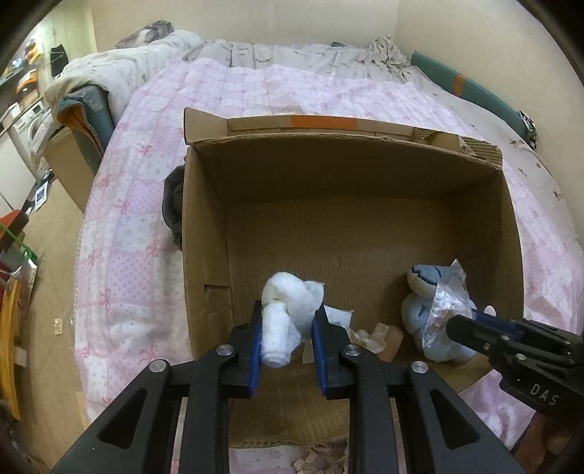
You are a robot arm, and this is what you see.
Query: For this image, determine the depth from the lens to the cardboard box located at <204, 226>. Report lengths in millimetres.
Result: 134 mm
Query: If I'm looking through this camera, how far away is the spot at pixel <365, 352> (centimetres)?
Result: 7.7 cm
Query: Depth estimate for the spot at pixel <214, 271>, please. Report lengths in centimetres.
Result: 15.0 cm
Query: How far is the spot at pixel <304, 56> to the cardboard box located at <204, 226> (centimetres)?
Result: 104.0 cm
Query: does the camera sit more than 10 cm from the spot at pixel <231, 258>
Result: Yes
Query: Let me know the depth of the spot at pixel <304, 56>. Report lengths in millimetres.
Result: 732 mm
